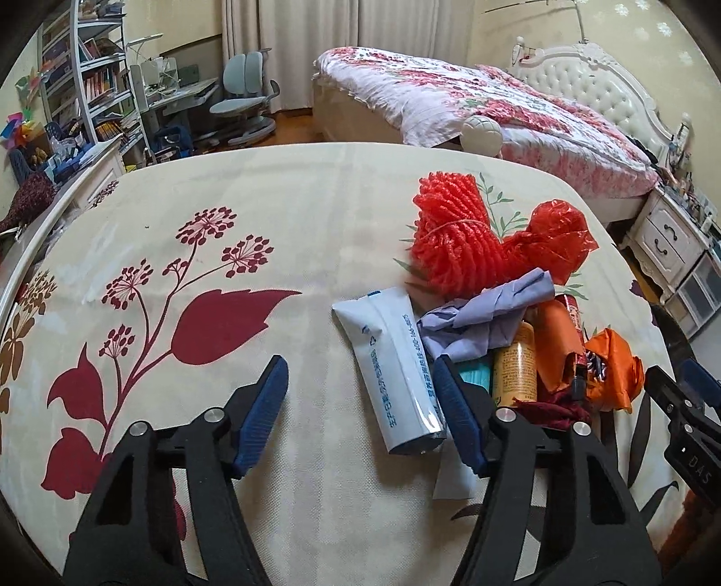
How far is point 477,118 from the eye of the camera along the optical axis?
448mm

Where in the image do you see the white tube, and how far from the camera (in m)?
(396, 369), 0.115 m

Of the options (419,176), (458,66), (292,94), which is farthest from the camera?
(292,94)

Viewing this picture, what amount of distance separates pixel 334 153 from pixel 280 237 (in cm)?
15.8

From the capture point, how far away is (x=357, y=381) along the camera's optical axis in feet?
0.440

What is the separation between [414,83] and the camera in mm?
670

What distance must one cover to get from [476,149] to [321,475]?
0.593 m

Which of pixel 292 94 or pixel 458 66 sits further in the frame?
pixel 292 94

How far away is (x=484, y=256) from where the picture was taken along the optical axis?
0.137 m

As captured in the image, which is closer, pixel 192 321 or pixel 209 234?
pixel 192 321

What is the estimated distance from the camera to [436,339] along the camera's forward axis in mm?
137

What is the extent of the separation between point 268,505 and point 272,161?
321mm

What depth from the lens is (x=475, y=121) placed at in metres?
0.449

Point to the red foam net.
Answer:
[454, 235]

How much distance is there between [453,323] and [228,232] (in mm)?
182

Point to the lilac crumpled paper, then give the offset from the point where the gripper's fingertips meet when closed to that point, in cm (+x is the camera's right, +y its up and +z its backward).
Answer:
(486, 315), offset (6.0, 2.3, 0.7)

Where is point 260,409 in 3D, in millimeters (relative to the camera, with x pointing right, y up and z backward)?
(-34, -39, -82)

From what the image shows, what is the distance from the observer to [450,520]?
0.089 metres

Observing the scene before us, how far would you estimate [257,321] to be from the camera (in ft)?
0.505

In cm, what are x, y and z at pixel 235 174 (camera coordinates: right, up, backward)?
(-14.2, 13.2, -27.2)

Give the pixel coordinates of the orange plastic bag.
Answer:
(612, 365)
